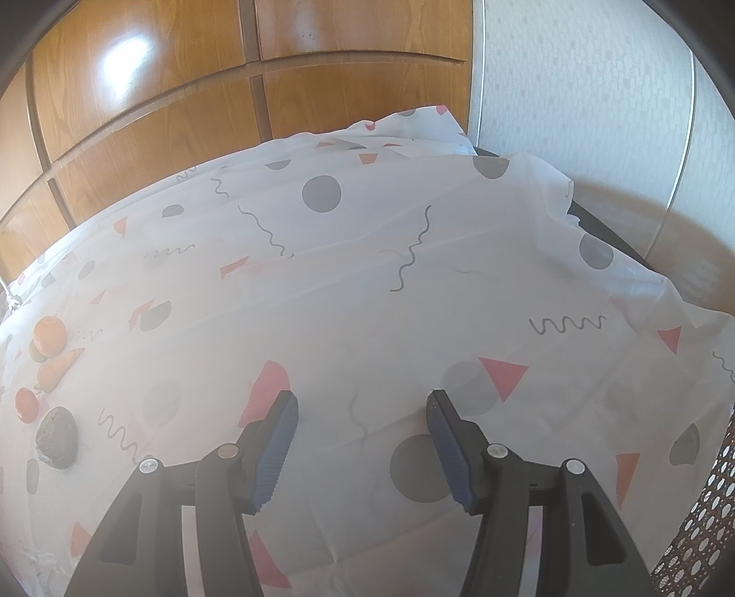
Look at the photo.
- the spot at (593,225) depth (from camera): 229 mm
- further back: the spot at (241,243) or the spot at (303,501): the spot at (241,243)
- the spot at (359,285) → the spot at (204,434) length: 119 mm
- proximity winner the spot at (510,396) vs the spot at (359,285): the spot at (510,396)
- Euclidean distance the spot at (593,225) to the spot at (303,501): 368 mm
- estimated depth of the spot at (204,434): 111 mm
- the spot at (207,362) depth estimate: 139 mm
